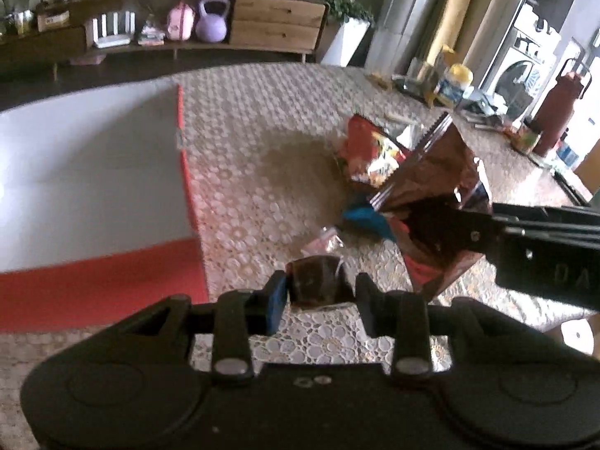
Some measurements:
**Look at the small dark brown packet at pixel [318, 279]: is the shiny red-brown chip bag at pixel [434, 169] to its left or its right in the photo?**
right

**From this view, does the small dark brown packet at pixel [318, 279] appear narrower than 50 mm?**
yep

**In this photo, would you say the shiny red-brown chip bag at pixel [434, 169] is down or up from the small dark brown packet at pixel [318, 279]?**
up

